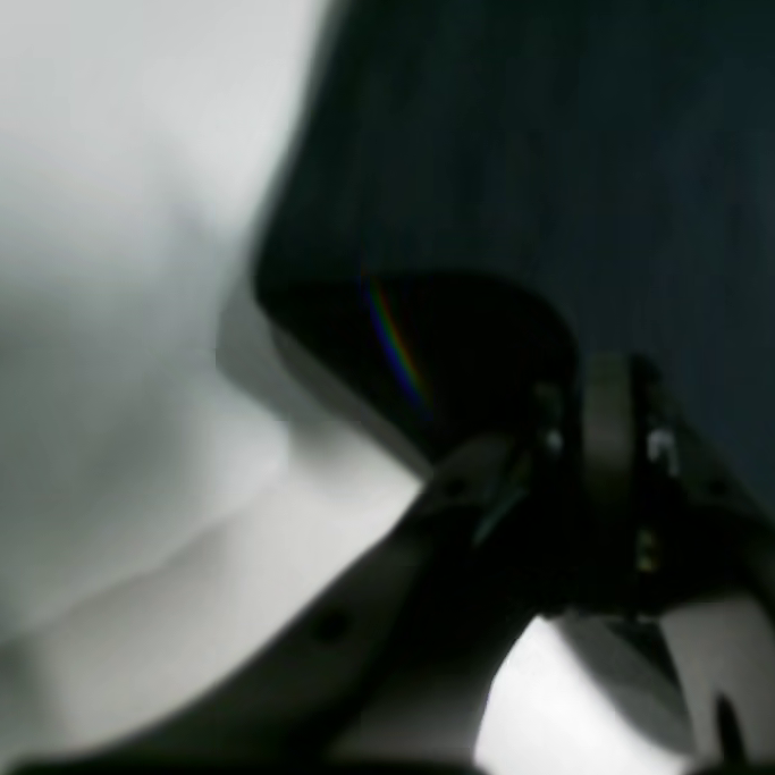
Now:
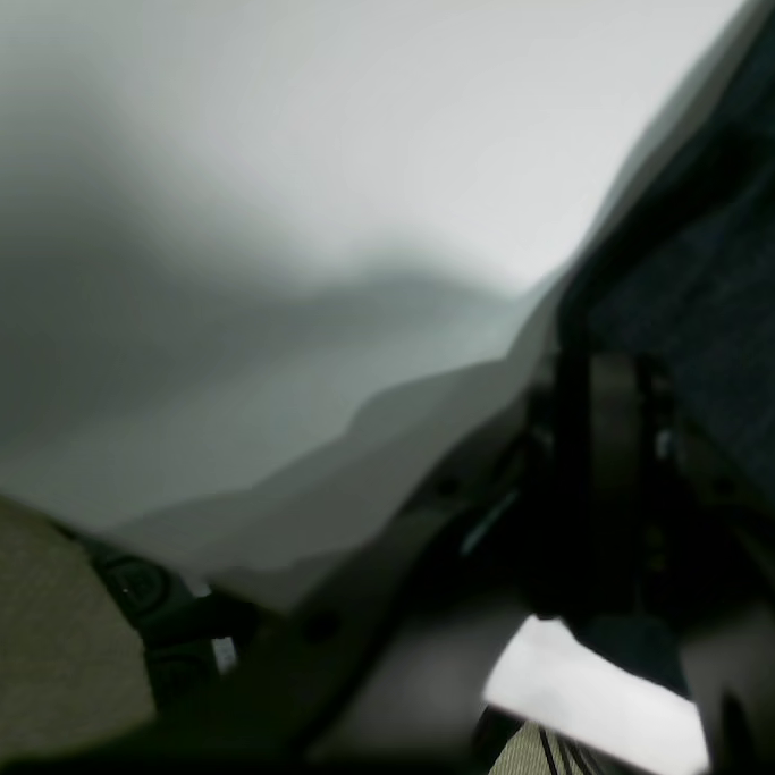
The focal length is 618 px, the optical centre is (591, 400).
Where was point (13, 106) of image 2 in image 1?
out of view
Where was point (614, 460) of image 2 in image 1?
moved
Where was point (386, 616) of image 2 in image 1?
on the gripper
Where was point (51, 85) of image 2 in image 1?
out of view
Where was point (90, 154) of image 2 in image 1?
out of view
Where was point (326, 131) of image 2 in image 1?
out of view
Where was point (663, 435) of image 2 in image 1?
on the gripper
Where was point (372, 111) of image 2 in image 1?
out of view
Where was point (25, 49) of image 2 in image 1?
out of view
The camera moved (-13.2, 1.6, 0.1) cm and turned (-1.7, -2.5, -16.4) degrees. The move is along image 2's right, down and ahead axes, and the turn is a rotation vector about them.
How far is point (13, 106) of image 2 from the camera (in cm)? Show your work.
Match in image 1: out of view, so can't triangulate
Depth ≈ 9.5 cm
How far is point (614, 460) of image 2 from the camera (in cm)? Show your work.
Match in image 1: it moved, so can't triangulate
Depth ≈ 9.7 cm
